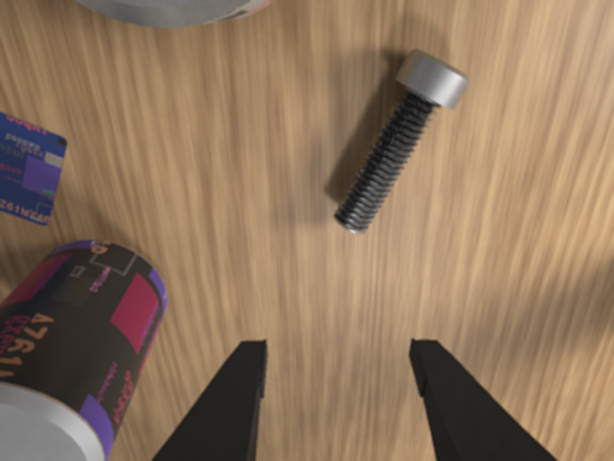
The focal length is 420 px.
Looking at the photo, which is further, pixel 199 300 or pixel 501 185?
pixel 199 300

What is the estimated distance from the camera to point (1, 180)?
22.0 cm

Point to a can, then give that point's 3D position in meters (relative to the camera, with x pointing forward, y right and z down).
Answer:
(76, 351), at (0.169, -0.092, 0.048)

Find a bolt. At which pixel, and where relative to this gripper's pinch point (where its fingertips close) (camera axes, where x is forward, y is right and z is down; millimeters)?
(401,135), offset (71, 35, -80)

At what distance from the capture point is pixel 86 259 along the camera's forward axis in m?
0.216

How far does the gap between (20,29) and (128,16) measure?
0.136 m

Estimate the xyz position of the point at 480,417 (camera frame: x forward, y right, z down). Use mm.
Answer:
(101, 41, 44)

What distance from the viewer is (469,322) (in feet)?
0.919

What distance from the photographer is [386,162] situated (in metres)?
0.201

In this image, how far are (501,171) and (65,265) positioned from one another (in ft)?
0.763

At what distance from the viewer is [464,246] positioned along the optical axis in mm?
253

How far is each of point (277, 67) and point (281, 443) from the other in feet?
0.889

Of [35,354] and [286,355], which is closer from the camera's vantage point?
[35,354]

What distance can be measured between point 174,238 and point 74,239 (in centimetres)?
5.5

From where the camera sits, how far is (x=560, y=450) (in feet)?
1.139

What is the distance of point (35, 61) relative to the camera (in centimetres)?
19.6

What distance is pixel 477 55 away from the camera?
204 mm

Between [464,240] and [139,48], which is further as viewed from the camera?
[464,240]

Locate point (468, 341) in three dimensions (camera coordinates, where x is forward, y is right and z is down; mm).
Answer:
(288, 109, 75)
